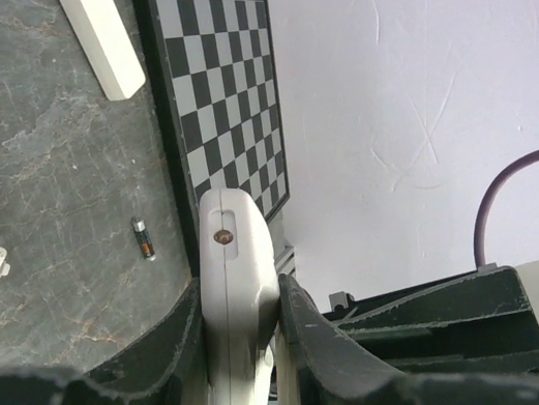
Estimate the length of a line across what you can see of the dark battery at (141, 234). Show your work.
Physical span ~ 4.4 cm
Edges: (135, 218), (152, 261)
Span in pixels = sqrt((152 - 135)**2 + (261 - 218)**2) = 46 px
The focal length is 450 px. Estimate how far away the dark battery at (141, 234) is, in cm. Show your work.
Depth = focal length * physical span / span in pixels = 450 * 4.4 / 46 = 43.0 cm
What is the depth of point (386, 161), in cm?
73.5
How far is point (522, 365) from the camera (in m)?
0.185
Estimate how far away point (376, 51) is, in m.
0.694
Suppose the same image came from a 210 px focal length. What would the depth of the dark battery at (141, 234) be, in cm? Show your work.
Depth = focal length * physical span / span in pixels = 210 * 4.4 / 46 = 20.1 cm
